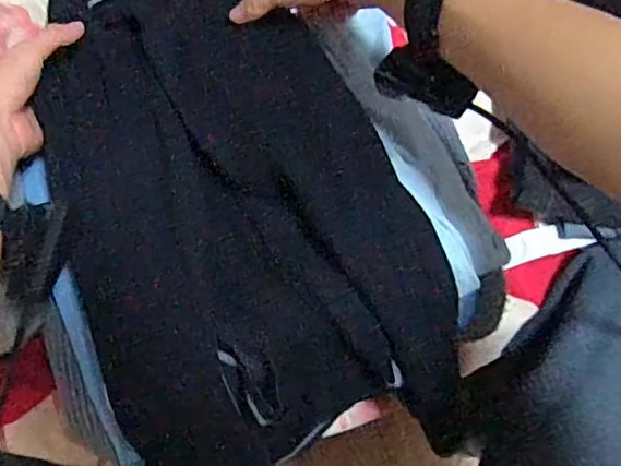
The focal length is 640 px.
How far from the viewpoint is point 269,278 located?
0.558 m

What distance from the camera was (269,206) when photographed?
0.549 metres

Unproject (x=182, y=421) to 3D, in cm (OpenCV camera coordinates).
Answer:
(-11.6, 16.7, 56.0)

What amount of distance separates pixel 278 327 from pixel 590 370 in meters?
0.272

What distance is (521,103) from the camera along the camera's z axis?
1.298ft

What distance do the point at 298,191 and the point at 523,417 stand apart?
0.295m

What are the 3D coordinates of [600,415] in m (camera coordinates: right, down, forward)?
(0.242, 0.155, 0.579)

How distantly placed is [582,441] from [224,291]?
1.097ft

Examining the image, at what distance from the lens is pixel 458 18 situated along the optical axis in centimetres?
40.7

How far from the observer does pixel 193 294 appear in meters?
0.559

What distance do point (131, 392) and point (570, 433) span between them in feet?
1.264

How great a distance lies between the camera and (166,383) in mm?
559

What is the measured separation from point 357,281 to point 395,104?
6.11 inches

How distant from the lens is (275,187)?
0.547 metres

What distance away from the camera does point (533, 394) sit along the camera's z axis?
612 mm

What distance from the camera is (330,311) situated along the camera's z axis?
55.6 cm

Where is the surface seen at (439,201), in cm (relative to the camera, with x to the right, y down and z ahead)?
(9.7, -2.5, 51.3)
